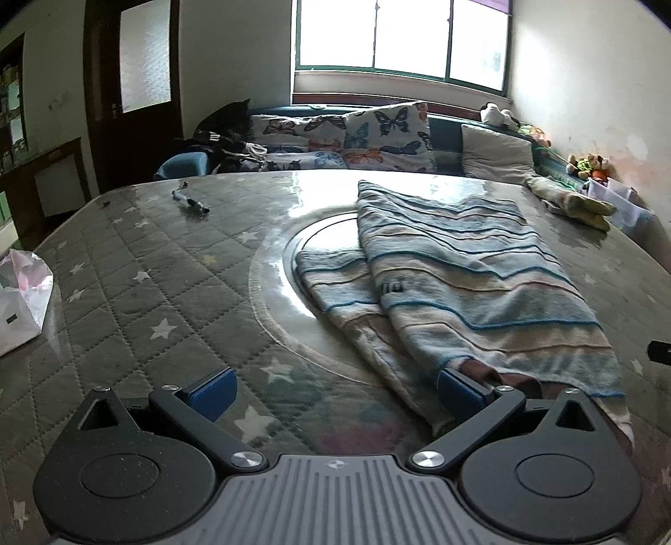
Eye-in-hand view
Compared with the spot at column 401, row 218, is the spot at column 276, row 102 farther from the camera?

Yes.

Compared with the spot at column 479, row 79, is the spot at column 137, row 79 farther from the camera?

No.

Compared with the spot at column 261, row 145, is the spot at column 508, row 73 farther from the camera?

Yes.

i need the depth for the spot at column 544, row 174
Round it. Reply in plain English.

The z-distance from the camera to the spot at column 544, row 174 is 1.9 meters.

